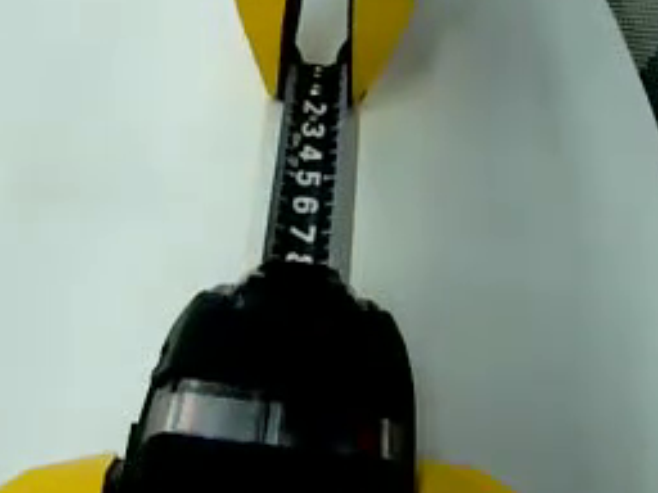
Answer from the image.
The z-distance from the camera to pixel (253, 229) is 18.2 cm.
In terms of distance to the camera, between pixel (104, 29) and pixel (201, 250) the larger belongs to pixel (104, 29).
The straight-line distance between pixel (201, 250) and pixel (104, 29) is 12.9 cm.
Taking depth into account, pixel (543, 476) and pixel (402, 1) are 16.3 cm apart.
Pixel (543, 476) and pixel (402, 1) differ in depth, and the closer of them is pixel (543, 476).
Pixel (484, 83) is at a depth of 22.1 cm.
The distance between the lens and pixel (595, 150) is 21.0 cm.
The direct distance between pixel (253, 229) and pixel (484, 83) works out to 12.0 cm.
